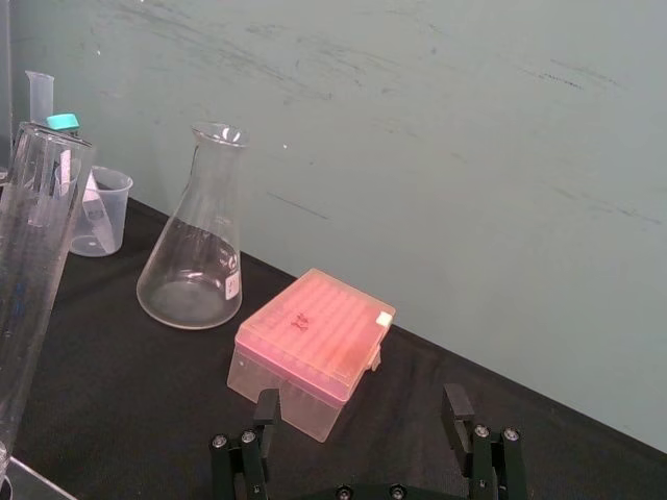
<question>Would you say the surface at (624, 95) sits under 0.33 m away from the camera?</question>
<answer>No.</answer>
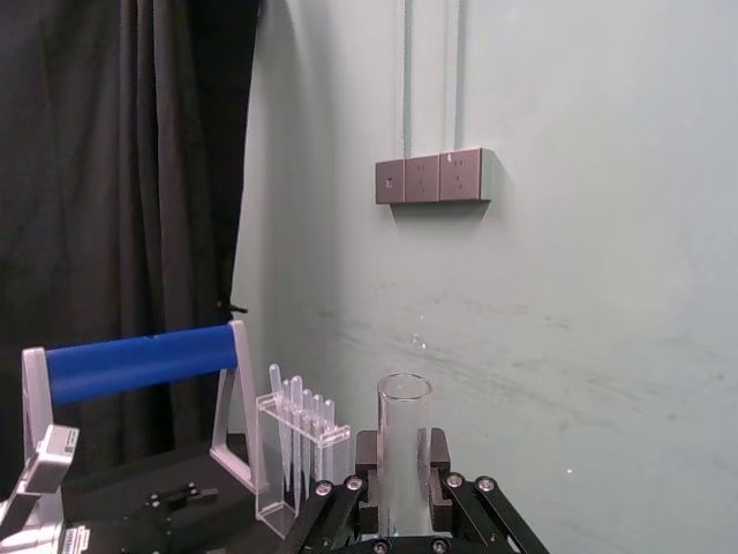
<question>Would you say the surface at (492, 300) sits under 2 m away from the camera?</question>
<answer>Yes.</answer>
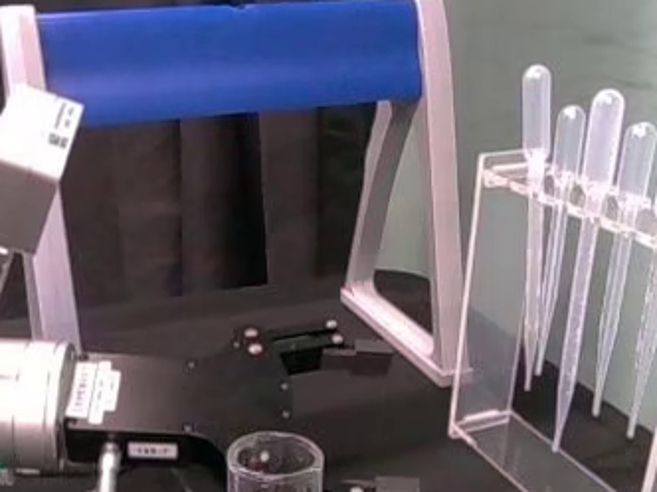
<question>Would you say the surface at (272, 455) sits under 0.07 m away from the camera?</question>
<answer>No.</answer>
